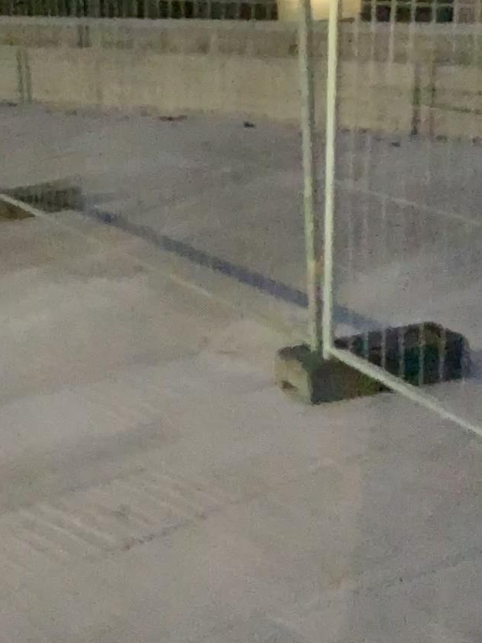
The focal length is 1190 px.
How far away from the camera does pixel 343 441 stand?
3.83m

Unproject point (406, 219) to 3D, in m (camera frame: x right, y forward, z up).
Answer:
(0.51, 3.67, 0.31)

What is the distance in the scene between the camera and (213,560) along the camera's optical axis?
10.2 feet

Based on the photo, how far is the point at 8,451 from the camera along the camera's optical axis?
377 centimetres

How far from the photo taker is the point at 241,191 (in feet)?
15.1

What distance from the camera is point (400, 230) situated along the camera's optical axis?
3.71 metres

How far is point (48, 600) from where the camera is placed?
292 centimetres

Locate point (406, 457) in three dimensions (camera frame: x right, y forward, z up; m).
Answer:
(0.51, 3.70, -0.42)

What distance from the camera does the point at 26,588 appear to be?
297 cm

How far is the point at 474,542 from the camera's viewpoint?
3.16 m

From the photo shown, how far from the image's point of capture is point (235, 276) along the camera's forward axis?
477cm

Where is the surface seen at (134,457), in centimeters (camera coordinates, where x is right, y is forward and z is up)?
(-33, 373, -42)
